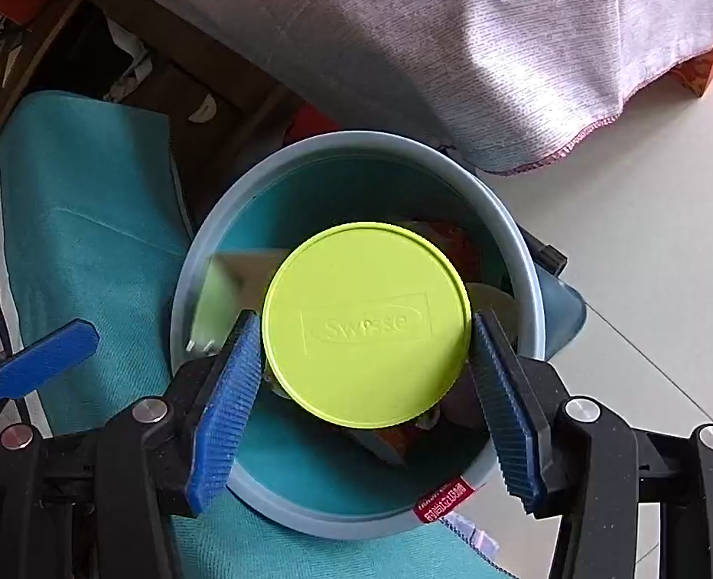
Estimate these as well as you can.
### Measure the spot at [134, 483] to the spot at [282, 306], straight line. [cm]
6.6cm

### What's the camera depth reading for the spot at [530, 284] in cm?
20.6cm

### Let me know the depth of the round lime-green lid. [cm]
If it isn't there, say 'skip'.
12.1cm

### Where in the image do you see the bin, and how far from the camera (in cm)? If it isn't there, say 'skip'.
[298, 507], 25.4cm

